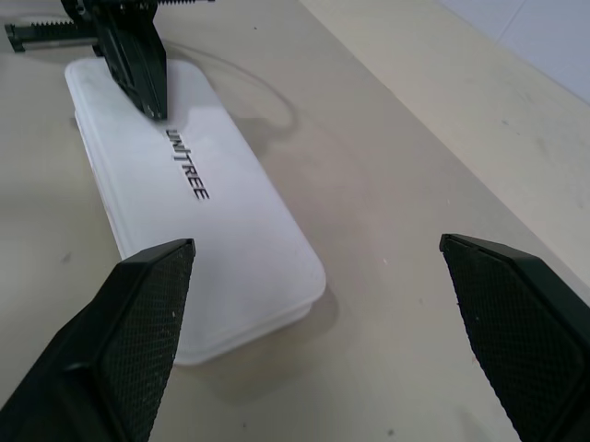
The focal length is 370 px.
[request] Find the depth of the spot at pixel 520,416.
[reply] It's about 2.7 inches away.
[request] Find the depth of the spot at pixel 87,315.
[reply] It's about 2.4 inches away.
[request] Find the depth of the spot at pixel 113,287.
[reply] It's about 2.7 inches away.
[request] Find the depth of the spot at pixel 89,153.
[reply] It's about 7.7 inches away.
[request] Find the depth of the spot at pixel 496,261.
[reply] It's about 3.0 inches away.
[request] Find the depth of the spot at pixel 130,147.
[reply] It's about 7.8 inches away.
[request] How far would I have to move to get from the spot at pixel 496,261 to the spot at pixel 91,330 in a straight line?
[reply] That's roughly 3.1 inches.
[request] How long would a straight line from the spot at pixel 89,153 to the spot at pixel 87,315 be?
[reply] Estimated: 6.4 inches.
